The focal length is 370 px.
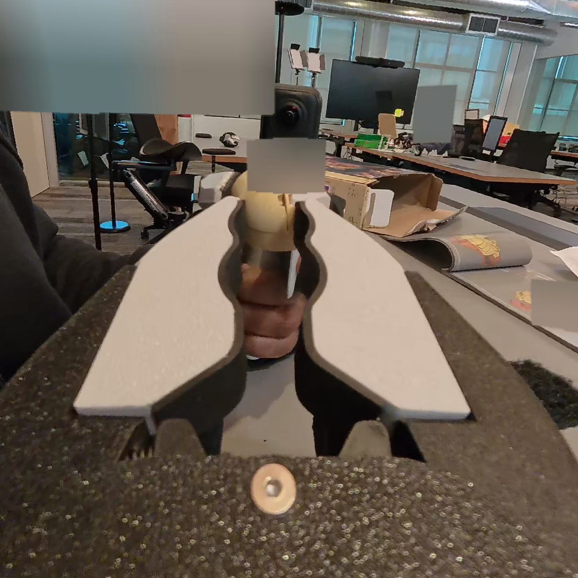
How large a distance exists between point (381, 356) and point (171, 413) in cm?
4.0

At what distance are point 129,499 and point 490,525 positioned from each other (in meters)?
0.046

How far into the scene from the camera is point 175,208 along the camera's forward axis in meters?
2.224

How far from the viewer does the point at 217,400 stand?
75mm

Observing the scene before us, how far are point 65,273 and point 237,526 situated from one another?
12.79 inches

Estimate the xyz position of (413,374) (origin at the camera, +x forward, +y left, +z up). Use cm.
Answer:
(7.4, -2.3, -1.5)

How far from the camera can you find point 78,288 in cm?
31.1

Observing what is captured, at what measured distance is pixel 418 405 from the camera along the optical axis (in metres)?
0.069

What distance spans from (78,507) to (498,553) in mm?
52

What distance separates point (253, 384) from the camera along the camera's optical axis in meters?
0.269

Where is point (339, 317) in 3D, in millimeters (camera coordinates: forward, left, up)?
(83, -11, -5)

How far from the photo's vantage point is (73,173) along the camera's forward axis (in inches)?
171.65

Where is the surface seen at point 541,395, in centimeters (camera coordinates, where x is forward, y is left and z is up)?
(29.0, -17.8, -7.2)

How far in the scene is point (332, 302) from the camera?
0.087 metres

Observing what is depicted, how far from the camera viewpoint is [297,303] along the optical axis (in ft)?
0.808

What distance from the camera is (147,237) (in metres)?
2.787

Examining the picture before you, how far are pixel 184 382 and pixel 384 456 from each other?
1.38 inches

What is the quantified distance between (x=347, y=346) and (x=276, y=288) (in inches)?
6.17
